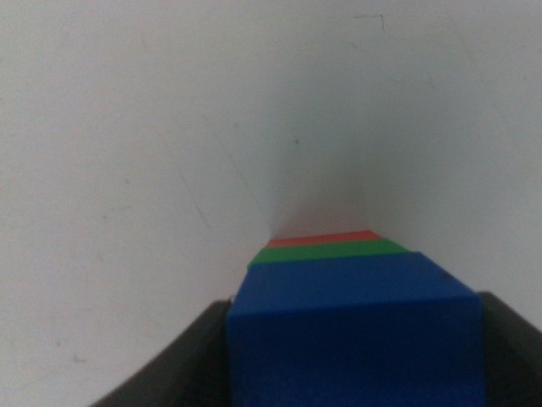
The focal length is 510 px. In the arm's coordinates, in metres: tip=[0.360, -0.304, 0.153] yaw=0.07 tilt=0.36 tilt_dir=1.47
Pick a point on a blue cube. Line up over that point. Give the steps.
Blue cube: pixel (353, 328)
Spot straight below the gripper: (359, 329)
Error right in the image: about -0.002 m
Error up in the image: about 0.002 m
Image right, in the arm's axes = (cos(yaw), sin(yaw)) = (cos(0.07), sin(0.07)) = (0.998, 0.070)
Image up, in the arm's axes = (-sin(yaw), cos(yaw)) = (-0.070, 0.998)
Move = error right * image right + error up * image up = -0.002 * (0.998, 0.070) + 0.002 * (-0.070, 0.998) = (-0.002, 0.002) m
Goal = tip + move = (0.360, -0.304) + (-0.002, 0.002) = (0.358, -0.302) m
Length of the move = sqrt((-0.002)^2 + 0.002^2) = 0.003 m
Already lined up (within 0.02 m)? 0.003 < 0.02, so yes
